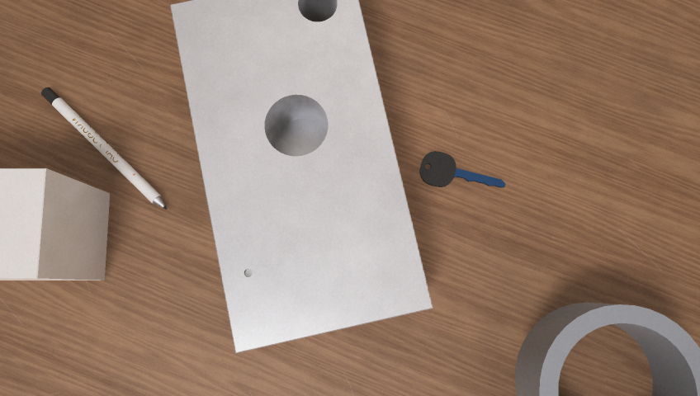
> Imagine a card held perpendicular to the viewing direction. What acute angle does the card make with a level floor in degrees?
9
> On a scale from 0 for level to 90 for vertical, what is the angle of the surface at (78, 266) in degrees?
90
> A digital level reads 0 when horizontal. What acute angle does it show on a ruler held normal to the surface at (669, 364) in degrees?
0
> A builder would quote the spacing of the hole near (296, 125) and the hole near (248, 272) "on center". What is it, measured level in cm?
8.6
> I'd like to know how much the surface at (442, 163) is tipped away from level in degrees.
0
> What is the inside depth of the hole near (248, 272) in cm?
0.3
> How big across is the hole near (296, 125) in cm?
3.6
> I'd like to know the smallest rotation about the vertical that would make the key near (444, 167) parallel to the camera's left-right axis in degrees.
14
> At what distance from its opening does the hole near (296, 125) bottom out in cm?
4.7
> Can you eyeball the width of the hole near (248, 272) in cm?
0.5
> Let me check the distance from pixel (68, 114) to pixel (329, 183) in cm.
19.0
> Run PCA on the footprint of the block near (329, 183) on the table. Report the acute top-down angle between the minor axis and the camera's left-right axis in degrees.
13
